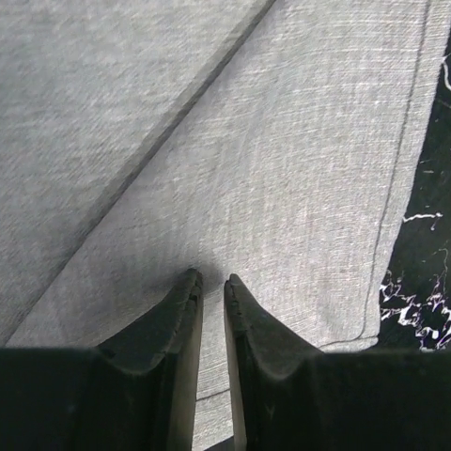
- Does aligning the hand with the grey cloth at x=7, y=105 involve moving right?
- No.
